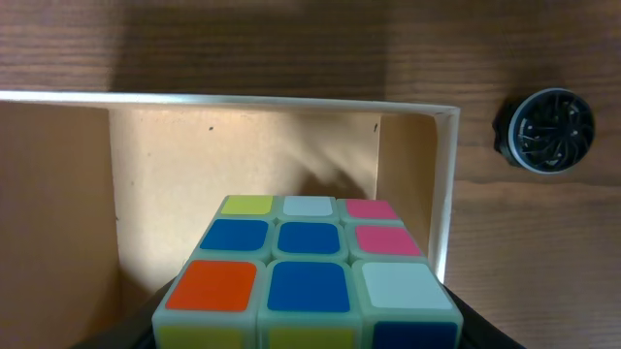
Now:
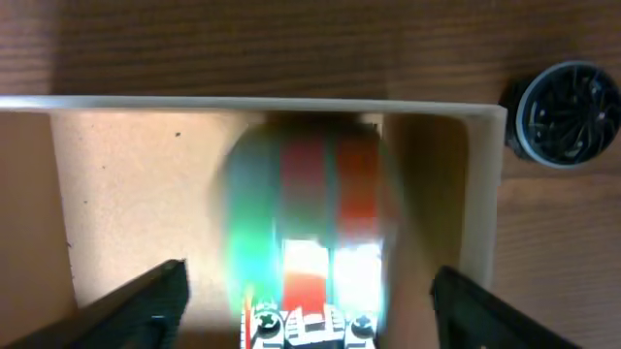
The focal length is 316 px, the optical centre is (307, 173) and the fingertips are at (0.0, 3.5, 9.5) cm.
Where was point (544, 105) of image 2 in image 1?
[531, 121]
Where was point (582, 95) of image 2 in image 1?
[562, 115]
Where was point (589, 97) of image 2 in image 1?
[567, 117]
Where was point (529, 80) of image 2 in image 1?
[520, 101]
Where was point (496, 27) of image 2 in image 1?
[497, 56]
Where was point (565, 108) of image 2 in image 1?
[549, 125]
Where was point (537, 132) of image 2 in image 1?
[524, 143]
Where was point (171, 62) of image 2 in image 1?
[211, 68]
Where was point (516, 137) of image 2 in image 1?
[508, 146]
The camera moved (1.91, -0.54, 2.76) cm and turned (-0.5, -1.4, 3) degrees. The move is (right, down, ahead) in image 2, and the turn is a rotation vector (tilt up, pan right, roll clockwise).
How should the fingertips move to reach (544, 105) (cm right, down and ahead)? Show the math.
Match in image 1: (531, 121)
Lens distortion: small
With the camera's turn undone = (531, 121) rotated by (0.5, 1.4, -3) degrees = (540, 105)
Shift in x = 540 - 544 = -4 px, too small to triangulate
Estimated depth ≈ 15.3 cm
Right of the camera = (x - centre x) * depth / focal length = (544 - 307) * 15.3 / 316 = 11.5 cm
Down from the camera = (y - centre y) * depth / focal length = (105 - 173) * 15.3 / 316 = -3.3 cm
From the fingertips = (right, down, depth) - fingertips = (11.5, -3.3, 15.3) - (0.0, 3.5, 9.5) = (11.5, -6.8, 5.8) cm
Would the fingertips close on that exact spot? no
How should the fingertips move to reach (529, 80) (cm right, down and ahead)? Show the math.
Match in image 1: (520, 101)
Lens distortion: small
With the camera's turn undone = (520, 101) rotated by (0.5, 1.4, -3) degrees = (528, 85)
Shift in y = 85 - 80 = 5 px, too small to triangulate
Estimated depth ≈ 16.0 cm
Right of the camera ≈ 11.4 cm
Down from the camera ≈ -4.7 cm
From the fingertips = (right, down, depth) - fingertips = (11.4, -4.7, 16.0) - (0.0, 3.5, 9.5) = (11.4, -8.2, 6.5) cm
Would the fingertips close on that exact spot? no
